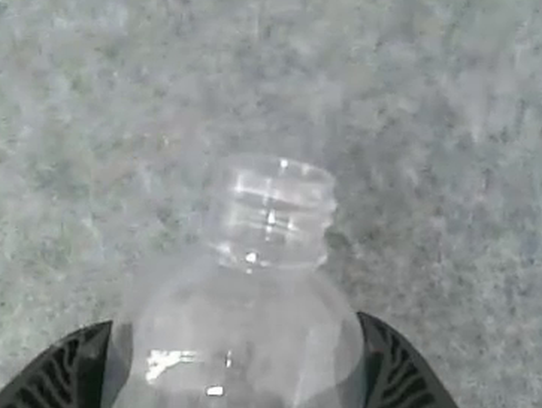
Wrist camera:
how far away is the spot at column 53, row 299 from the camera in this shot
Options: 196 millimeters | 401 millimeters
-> 196 millimeters
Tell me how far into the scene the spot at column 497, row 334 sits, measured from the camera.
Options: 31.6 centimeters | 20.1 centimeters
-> 20.1 centimeters
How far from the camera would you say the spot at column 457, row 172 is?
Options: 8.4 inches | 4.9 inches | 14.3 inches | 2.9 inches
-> 8.4 inches
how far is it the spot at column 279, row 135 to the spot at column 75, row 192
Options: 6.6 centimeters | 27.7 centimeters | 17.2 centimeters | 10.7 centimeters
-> 6.6 centimeters
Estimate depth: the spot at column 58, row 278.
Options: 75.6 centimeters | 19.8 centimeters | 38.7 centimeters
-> 19.8 centimeters
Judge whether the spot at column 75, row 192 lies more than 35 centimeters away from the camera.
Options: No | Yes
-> No
